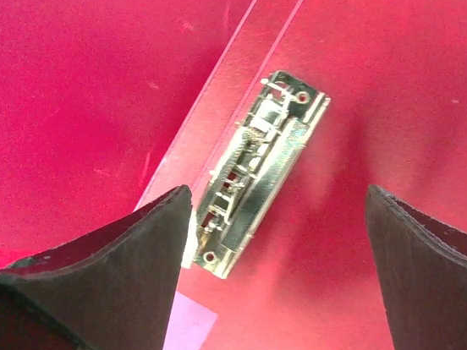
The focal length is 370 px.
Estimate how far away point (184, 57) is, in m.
0.171
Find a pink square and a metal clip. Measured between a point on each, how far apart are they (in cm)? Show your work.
Pink square: at (193, 330), depth ≈ 17.8 cm
Metal clip: at (257, 171), depth ≈ 17.2 cm
Difference across the image ≈ 8.5 cm
Depth difference = 17.8 − 17.2 = 0.6 cm
Distance = √(difference across the image² + depth difference²) = √(8.5² + 0.6²) = 8.5 cm
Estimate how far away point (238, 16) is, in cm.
17.0
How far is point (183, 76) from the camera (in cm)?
17.1
